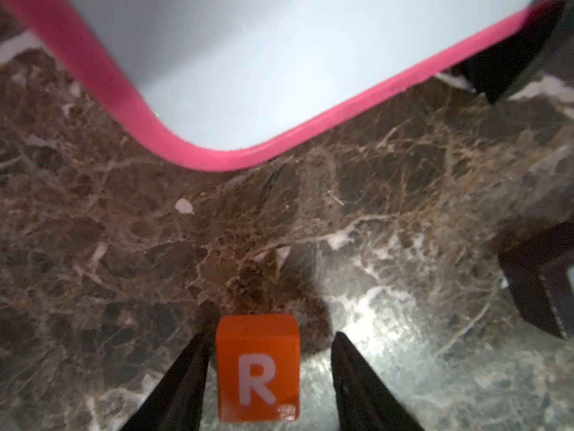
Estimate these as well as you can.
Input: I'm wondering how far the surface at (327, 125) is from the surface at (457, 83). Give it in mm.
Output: 66 millimetres
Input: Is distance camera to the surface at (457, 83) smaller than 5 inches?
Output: Yes
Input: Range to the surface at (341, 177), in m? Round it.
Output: 0.10 metres
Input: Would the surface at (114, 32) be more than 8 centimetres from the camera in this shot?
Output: No
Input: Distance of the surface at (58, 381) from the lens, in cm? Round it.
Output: 9 centimetres
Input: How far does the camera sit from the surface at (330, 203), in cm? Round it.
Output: 10 centimetres
